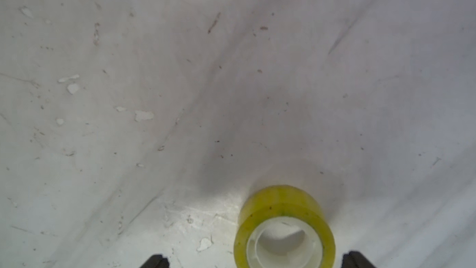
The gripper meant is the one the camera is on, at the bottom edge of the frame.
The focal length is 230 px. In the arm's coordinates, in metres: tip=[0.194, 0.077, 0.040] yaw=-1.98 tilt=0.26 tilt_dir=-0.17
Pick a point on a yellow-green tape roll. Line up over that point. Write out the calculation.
Yellow-green tape roll: pixel (283, 240)
Where the gripper would land: (256, 243)
Gap right in the image ≈ 0.014 m
Gap up in the image ≈ -0.009 m
Image right, in the arm's axes = (cos(yaw), sin(yaw)) = (cos(-1.98), sin(-1.98)) = (-0.398, -0.917)
Image up, in the arm's axes = (-sin(yaw), cos(yaw)) = (0.917, -0.398)
Move = gap right · image right + gap up · image up = 0.014 · (-0.398, -0.917) + (-0.009) · (0.917, -0.398) = (-0.014, -0.009) m
Goal = tip + move = (0.194, 0.077) + (-0.014, -0.009) = (0.180, 0.068) m
Length of the move = √((-0.014)² + (-0.009)²) = 0.017 m
Lined up before moving (within 0.02 m)? 0.017 < 0.02, so yes
